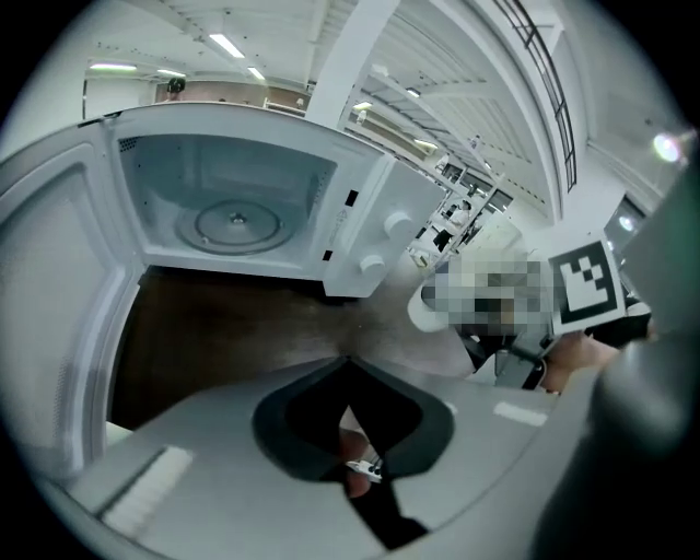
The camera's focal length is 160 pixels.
Estimate the depth separation of the spot at x=261, y=205 relative to the spot at x=359, y=156.
A. 0.099 m
B. 0.189 m
C. 0.052 m
D. 0.027 m
B
Between the spot at x=359, y=156 and the spot at x=409, y=159, what's the distance?
A. 2.118 m
B. 1.369 m
B
what depth is the spot at x=323, y=266 at
A. 0.140 m
B. 0.037 m
C. 0.273 m
D. 0.072 m
C
I want to know how far the spot at x=339, y=223 is from the camera.
A. 0.128 m
B. 0.220 m
B
which one is more distant the spot at x=341, y=245 or the spot at x=409, y=159
A. the spot at x=409, y=159
B. the spot at x=341, y=245
A
distance camera the spot at x=382, y=265
A. 0.243 m
B. 0.372 m
A
How far apart are the spot at x=382, y=265 and the spot at x=339, y=223 in real space, point to point?
A. 0.055 m
B. 0.022 m
C. 0.087 m
D. 0.035 m
C
